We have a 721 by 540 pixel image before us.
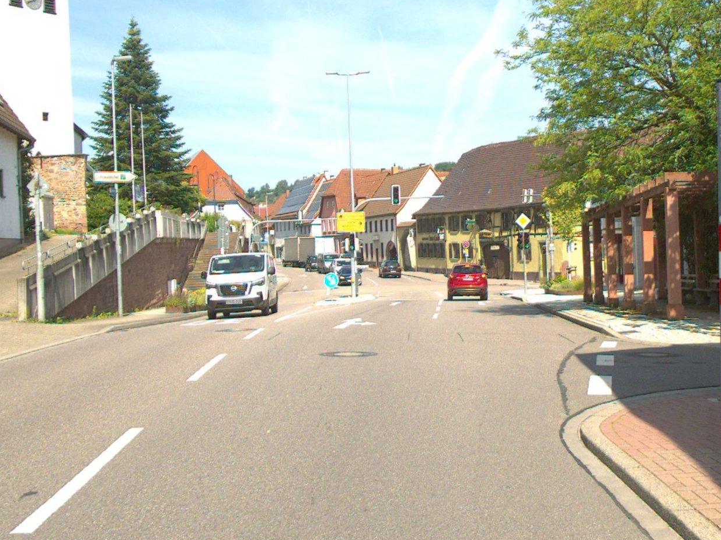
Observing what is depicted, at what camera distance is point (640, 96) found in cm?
2978

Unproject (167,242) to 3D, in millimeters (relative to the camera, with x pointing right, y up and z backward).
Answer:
(-10096, 1365, -50426)

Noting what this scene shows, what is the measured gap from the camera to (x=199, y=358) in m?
13.6

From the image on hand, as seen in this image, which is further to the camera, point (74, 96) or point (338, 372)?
point (74, 96)

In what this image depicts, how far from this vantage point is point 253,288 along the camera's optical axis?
29.0 metres

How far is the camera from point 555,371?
1134 cm

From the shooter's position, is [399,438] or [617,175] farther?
[617,175]

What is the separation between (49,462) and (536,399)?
4637 millimetres

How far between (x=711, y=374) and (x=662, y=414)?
3118 millimetres

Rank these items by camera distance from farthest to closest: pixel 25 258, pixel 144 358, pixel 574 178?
pixel 25 258, pixel 574 178, pixel 144 358

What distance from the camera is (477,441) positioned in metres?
7.38

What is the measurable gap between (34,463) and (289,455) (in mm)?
1819

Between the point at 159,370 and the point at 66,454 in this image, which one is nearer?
the point at 66,454

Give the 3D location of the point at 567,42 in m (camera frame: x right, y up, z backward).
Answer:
(5.29, 5.56, -23.77)

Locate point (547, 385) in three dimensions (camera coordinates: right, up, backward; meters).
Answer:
(2.08, -1.22, -10.36)

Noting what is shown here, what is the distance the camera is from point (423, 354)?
44.3ft

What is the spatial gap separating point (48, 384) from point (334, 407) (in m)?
4.31

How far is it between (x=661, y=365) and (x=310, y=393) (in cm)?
501

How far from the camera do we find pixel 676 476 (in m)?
5.98

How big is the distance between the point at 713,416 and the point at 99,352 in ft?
33.7

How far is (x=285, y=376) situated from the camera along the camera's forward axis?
11433 mm

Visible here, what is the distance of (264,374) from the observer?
11589 millimetres

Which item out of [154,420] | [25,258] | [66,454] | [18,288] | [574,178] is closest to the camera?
[66,454]
